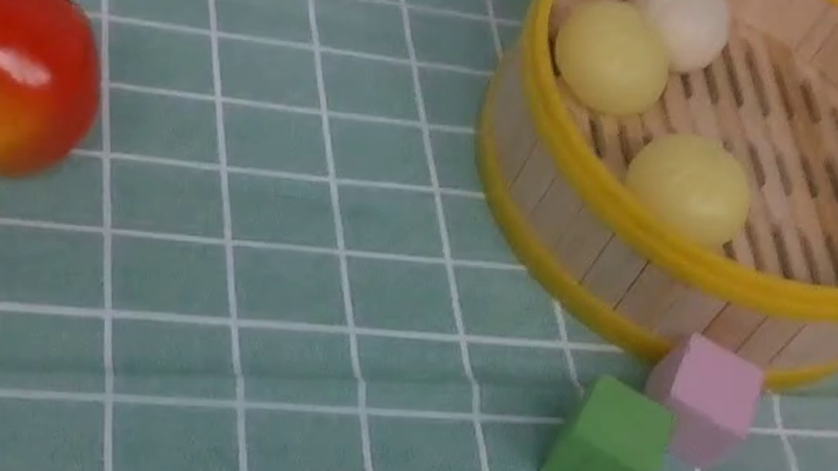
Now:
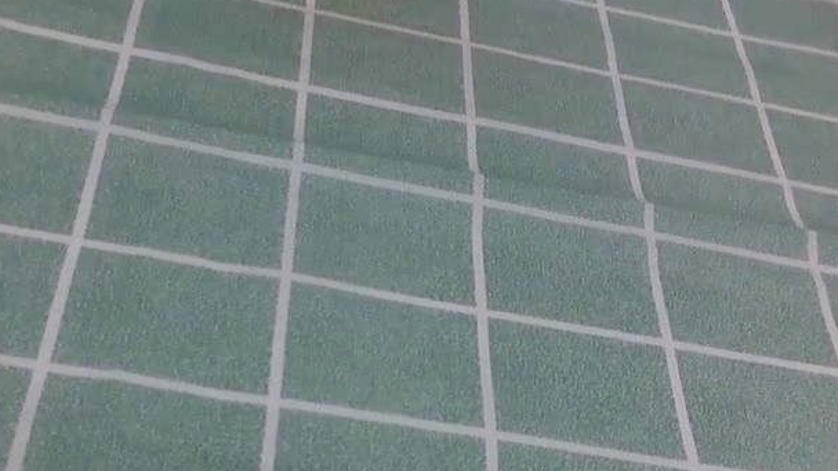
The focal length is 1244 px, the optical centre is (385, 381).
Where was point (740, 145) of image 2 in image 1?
[323, 297]
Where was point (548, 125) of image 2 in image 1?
[170, 306]
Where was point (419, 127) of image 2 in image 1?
[65, 329]
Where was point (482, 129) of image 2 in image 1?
[116, 321]
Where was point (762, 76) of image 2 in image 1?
[348, 222]
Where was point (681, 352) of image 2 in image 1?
out of view
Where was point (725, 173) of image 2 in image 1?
[306, 330]
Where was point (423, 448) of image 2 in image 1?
out of view
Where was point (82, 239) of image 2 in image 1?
out of view
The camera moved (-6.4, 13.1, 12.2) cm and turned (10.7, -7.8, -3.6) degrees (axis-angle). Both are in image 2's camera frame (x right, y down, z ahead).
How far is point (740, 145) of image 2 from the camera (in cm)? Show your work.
Match in image 1: (323, 297)
Lens distortion: small
Without the rotation = (323, 297) rotated by (-10.7, 7.8, 3.6) degrees = (491, 532)
Disparity in y = 532 - 145 = 387 px
Pixels from centre = 532 - 381 = 151 px
Depth = (focal length · move down - pixels from centre · move ahead) / disparity = (1244 · 13.1 - 151 · 12.2) / 387 = (16296.4 - 1842.2) / 387 = 14454.2 / 387 = 37.3 cm
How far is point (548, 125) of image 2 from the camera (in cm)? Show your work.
Match in image 1: (170, 306)
Lens distortion: small
Without the rotation = (170, 306) rotated by (-10.7, 7.8, 3.6) degrees = (339, 531)
Disparity in y = 531 - 125 = 406 px
Pixels from centre = 531 - 381 = 150 px
Depth = (focal length · move down - pixels from centre · move ahead) / disparity = (1244 · 13.1 - 150 · 12.2) / 406 = (16296.4 - 1830) / 406 = 14466.4 / 406 = 35.6 cm
